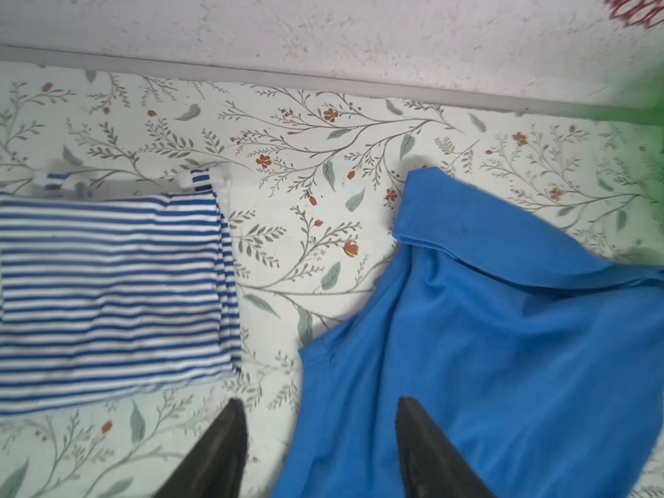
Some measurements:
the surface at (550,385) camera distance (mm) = 297
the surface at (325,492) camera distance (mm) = 258
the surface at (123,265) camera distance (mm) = 251
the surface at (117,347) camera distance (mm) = 228
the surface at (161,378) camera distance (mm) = 226
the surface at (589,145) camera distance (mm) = 377
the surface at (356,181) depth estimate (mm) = 322
